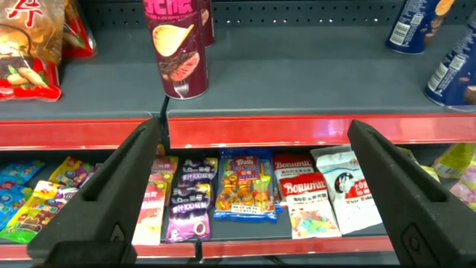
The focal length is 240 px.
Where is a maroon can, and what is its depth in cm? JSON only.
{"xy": [172, 15], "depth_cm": 25.6}
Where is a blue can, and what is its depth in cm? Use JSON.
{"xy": [417, 24], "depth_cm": 40.5}
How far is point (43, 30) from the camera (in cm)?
35.4
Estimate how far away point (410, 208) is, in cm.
8.3
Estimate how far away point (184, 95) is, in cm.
32.3
